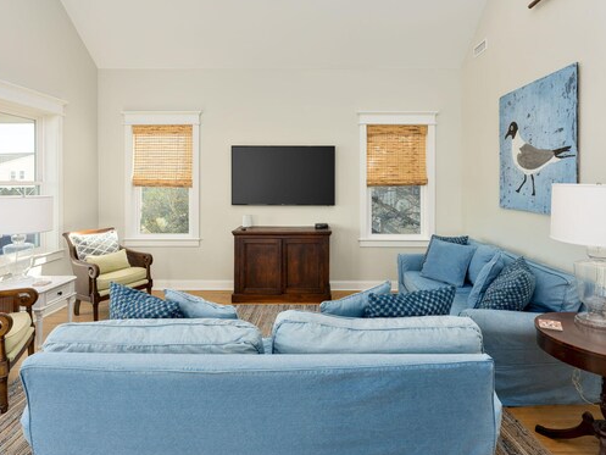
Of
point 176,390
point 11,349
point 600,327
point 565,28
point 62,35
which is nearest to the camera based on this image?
point 176,390

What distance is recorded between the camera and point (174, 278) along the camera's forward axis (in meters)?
6.08

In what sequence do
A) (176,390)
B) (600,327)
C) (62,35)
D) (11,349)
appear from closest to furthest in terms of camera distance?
1. (176,390)
2. (600,327)
3. (11,349)
4. (62,35)

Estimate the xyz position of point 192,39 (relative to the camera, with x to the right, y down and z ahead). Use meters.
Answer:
(-1.36, -2.30, 5.53)

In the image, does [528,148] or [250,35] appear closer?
[528,148]

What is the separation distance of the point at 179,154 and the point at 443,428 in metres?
5.14

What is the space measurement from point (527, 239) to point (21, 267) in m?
4.43

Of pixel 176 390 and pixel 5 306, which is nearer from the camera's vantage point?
pixel 176 390

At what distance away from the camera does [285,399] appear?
1543mm

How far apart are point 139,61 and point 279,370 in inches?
213

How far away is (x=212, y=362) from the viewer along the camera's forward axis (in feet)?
5.11

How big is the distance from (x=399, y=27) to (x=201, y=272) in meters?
3.96

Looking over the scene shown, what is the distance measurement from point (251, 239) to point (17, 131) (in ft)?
8.94

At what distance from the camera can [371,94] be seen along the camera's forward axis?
5.90 m

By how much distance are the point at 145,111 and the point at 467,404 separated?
5.47 metres

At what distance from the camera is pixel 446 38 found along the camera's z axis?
550cm

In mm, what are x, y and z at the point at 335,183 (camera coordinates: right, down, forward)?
(434, -578, 5940)

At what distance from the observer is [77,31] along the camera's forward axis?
17.8ft

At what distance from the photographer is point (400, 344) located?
5.63 ft

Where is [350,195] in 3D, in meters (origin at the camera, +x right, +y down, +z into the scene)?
(0.63, -0.42, 5.96)

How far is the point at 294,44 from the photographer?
5600mm

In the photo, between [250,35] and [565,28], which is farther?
[250,35]

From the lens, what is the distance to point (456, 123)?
19.4ft
